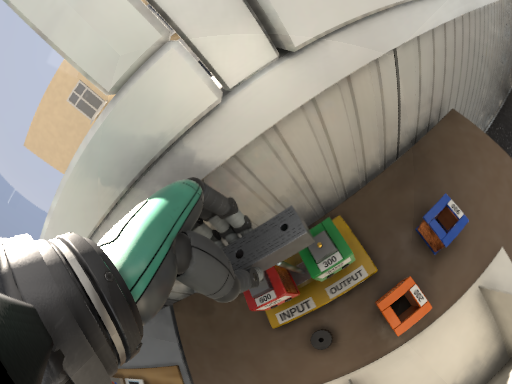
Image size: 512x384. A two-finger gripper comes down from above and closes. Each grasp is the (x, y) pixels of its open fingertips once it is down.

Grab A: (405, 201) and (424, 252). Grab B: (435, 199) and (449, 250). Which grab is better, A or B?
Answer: B

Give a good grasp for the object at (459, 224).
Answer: [[419, 213], [463, 236]]

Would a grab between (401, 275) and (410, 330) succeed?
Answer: Yes

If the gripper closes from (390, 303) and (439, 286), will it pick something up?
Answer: No

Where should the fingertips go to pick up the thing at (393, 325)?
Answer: [[379, 322], [422, 287]]

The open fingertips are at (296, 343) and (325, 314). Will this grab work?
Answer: No

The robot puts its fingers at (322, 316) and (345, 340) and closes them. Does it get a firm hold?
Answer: No

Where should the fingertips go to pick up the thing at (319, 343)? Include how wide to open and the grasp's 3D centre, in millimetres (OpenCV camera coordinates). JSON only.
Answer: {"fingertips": [[311, 326], [334, 349]], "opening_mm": 57, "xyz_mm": [107, 234, 250]}

